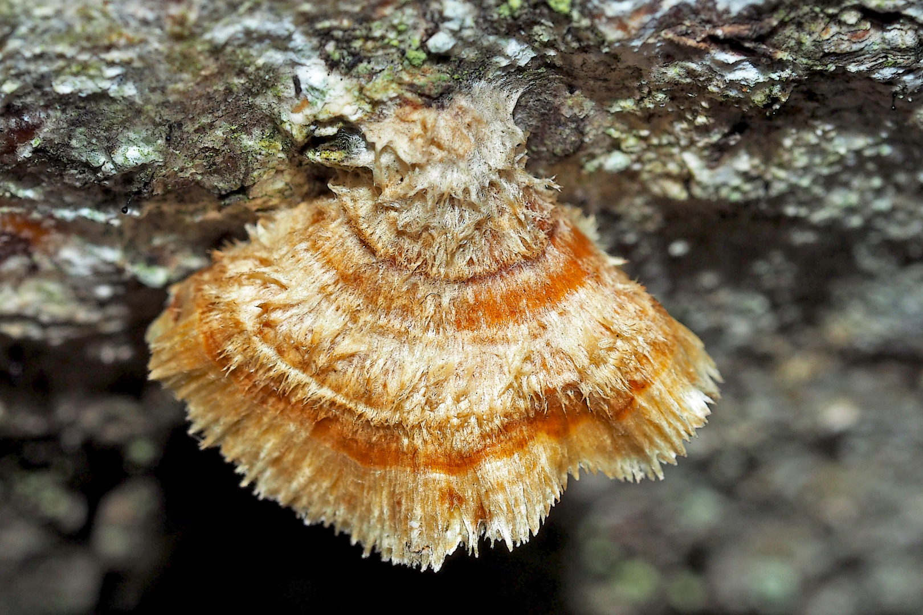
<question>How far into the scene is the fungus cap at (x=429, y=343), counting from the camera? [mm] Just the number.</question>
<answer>42</answer>
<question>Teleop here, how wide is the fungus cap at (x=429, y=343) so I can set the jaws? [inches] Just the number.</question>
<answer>1.1</answer>
